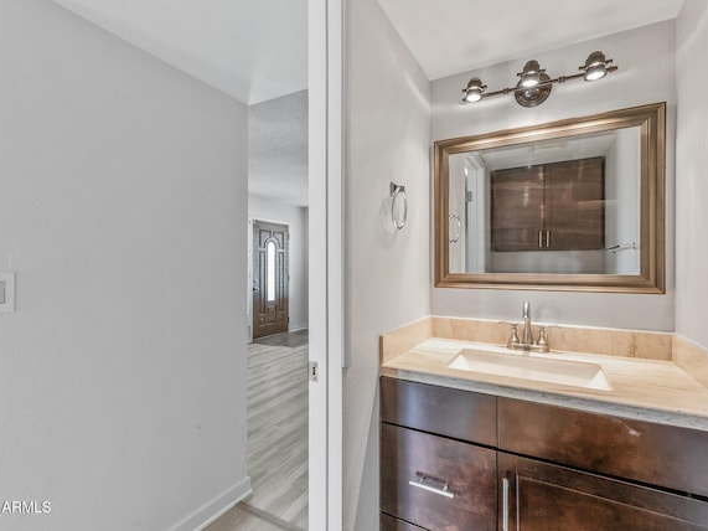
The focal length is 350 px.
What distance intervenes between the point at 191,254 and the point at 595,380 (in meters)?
1.84

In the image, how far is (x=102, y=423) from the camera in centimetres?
143

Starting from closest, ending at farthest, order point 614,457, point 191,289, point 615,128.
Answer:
point 614,457 < point 615,128 < point 191,289

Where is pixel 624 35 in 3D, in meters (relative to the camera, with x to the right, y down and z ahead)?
(1.13, -0.96, 1.45)

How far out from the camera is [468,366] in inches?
58.7

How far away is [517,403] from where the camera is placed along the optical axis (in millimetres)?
1082

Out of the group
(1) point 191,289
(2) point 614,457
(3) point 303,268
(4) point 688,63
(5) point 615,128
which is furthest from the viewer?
(3) point 303,268

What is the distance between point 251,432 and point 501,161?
254 cm

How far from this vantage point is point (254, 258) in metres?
5.81

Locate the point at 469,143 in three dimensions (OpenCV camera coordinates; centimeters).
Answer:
(58, -61, 174)

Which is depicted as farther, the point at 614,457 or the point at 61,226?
the point at 61,226

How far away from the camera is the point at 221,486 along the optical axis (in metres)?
1.89

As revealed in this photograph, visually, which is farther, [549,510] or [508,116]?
[508,116]

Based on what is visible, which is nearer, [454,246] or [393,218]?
[393,218]

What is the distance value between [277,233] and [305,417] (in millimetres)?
4012

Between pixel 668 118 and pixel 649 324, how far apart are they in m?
0.82

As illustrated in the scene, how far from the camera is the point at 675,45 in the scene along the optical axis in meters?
1.36

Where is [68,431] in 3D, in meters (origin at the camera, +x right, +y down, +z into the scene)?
(-1.07, 0.62, 1.33)

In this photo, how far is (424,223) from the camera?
177 cm

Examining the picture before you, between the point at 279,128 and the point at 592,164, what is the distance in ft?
7.30

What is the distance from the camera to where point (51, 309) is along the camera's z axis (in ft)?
4.24

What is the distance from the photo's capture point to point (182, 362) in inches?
68.6

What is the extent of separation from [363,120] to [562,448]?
121cm
